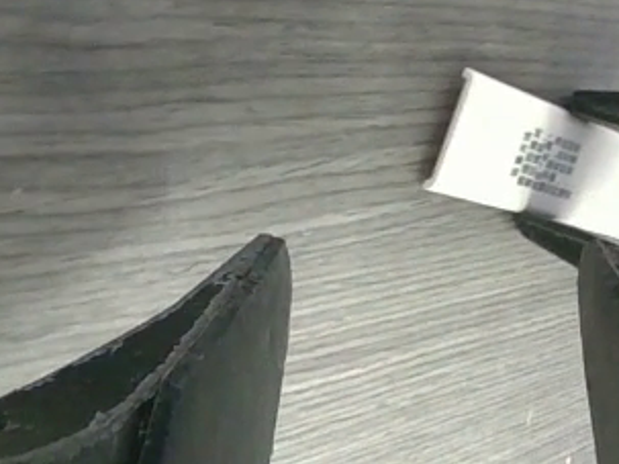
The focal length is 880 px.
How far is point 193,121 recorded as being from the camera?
16.4 centimetres

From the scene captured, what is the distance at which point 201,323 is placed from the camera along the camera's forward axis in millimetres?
107

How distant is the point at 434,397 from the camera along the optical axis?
226 mm

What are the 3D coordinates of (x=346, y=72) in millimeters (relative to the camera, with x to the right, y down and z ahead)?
(8, -32, 179)

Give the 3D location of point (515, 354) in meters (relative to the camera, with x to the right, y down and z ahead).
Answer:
(0.057, 0.034, 0.242)

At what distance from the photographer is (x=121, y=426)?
0.078 metres

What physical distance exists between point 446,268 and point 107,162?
0.296ft

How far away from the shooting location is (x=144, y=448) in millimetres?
78

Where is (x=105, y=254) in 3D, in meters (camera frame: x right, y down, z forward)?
(-0.034, 0.004, 0.163)

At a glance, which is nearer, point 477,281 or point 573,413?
point 477,281

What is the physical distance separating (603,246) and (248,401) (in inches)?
2.29

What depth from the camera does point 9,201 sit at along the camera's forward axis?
151 millimetres

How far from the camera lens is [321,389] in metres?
0.203

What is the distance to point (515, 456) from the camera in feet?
0.840

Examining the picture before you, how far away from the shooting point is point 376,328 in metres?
0.207

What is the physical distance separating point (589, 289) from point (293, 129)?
2.74 inches

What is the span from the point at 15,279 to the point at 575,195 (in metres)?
0.144

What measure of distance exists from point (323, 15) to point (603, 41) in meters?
0.092

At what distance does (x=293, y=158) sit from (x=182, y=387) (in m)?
0.095
